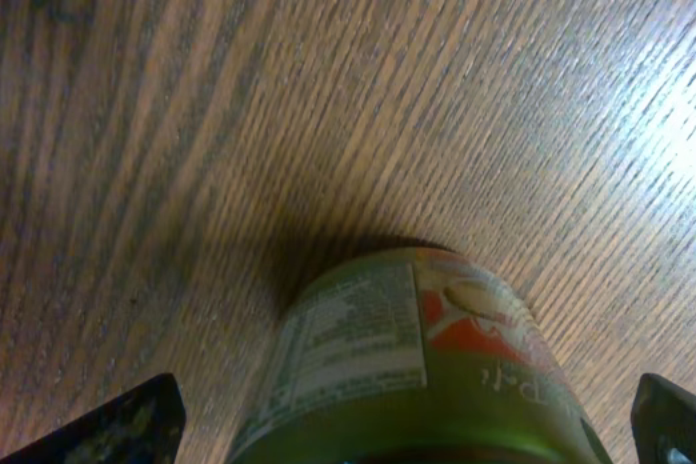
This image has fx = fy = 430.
Getting the TCP in line with the green-lidded jar at pixel (414, 391) takes 0cm right and 3cm up.
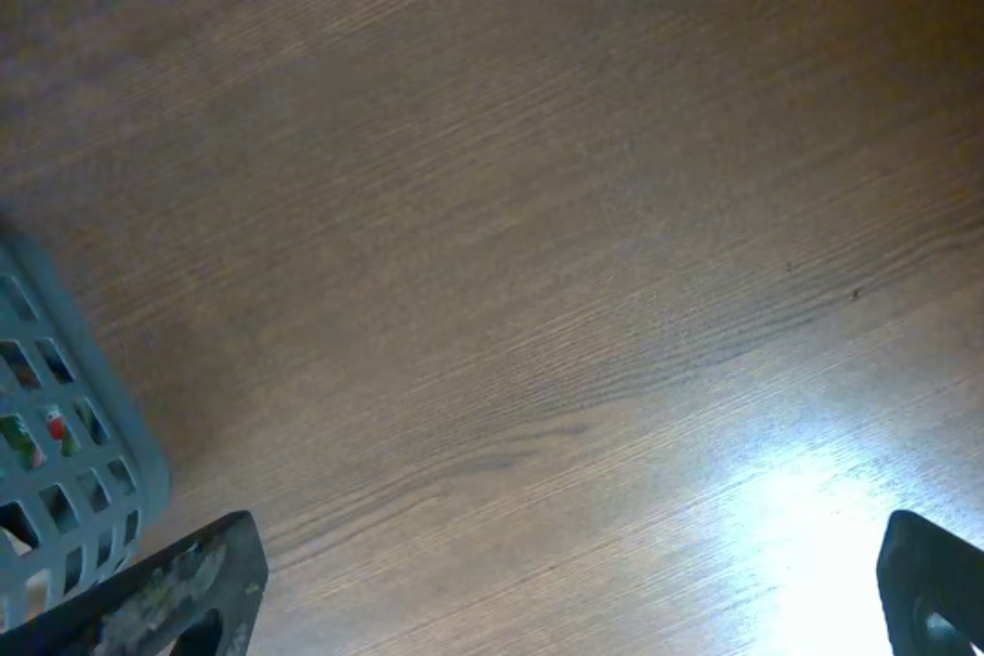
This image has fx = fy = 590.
Getting the TCP in line with the large dark grey plastic basket at pixel (86, 543) takes 23cm left and 13cm down.
